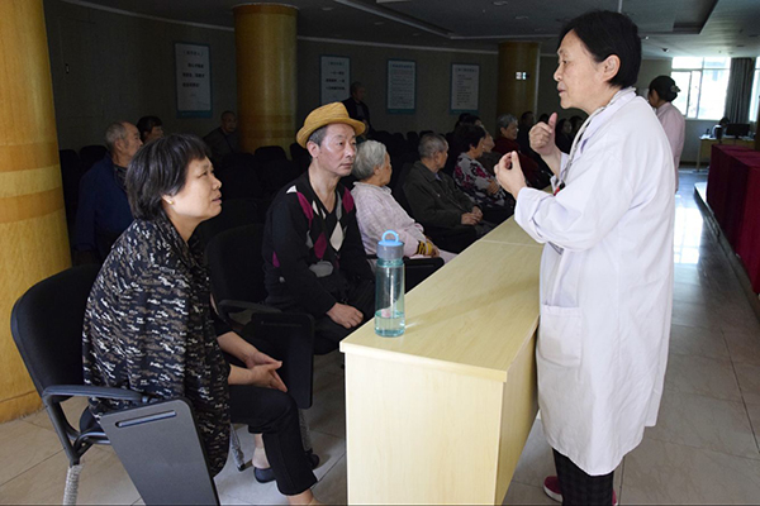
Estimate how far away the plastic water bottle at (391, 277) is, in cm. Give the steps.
Edge pixels: (389, 230), (389, 337)
Real span ~ 29.1 cm
Span in pixels = 337 - 230 = 107 px
Focal length ~ 610 px
Distance from the camera = focal length * real span / span in pixels = 610 * 29.1 / 107 = 165.9 cm
